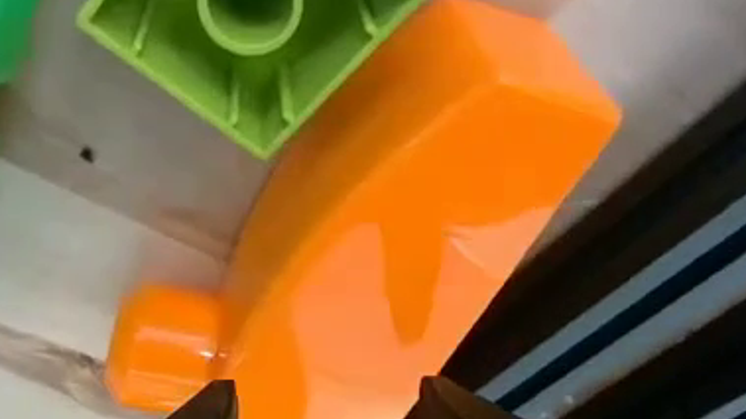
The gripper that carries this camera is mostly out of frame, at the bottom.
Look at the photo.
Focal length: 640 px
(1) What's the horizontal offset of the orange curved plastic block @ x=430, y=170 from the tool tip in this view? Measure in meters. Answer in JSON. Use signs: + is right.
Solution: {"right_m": 0.011}
